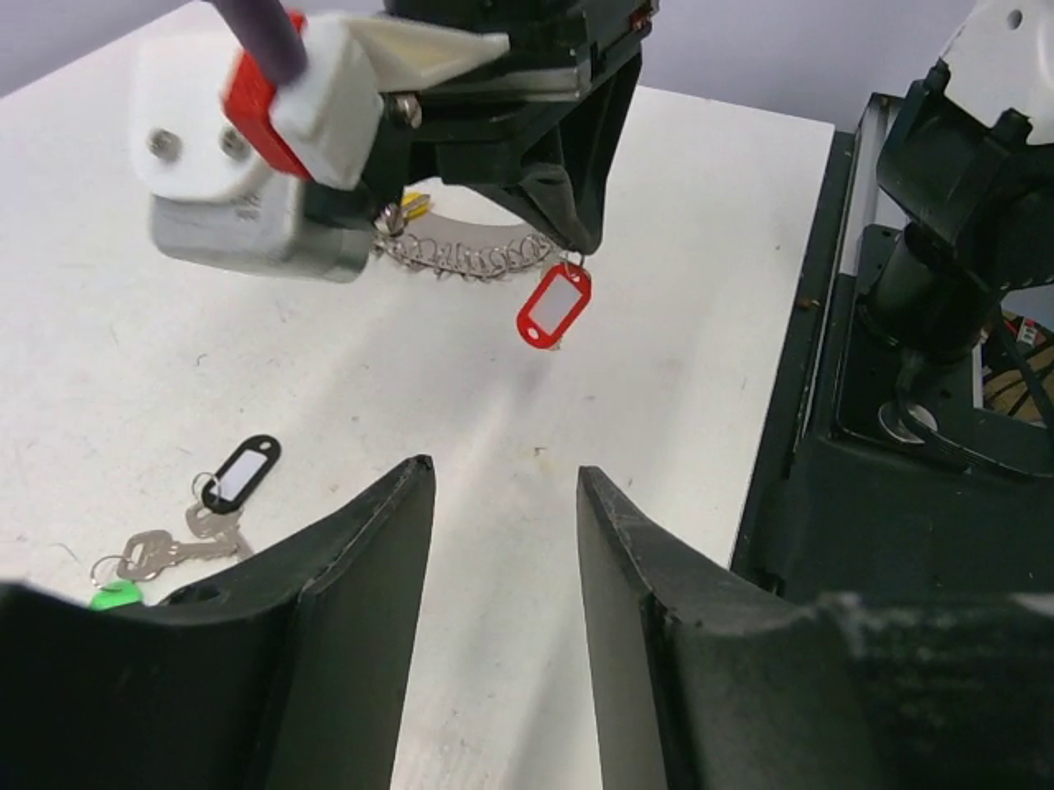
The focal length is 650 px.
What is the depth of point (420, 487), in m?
0.133
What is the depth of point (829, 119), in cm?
60.4
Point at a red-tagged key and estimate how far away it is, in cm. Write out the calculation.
Position in the image: (557, 303)
Edges: (535, 292), (575, 319)
Apparent span = √((575 - 535)² + (319 - 292)²) = 48 px
Real span ≈ 2.1 cm
Depth = focal length · real span / apparent span = 650 · 2.1 / 48 = 28.4 cm
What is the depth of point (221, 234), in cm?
12.0
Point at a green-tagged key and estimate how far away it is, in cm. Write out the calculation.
Position in the image: (119, 593)
Edges: (91, 599), (140, 590)
Apparent span = √((140 - 91)² + (599 - 590)²) = 50 px
Real span ≈ 2.1 cm
Depth = focal length · real span / apparent span = 650 · 2.1 / 50 = 27.3 cm
